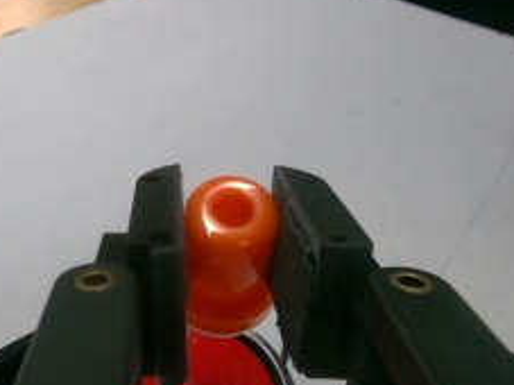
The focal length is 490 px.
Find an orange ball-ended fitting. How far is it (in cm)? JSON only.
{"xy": [229, 207], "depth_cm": 10.1}
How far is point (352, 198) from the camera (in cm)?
23.5
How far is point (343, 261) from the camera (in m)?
0.079
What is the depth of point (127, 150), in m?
0.247
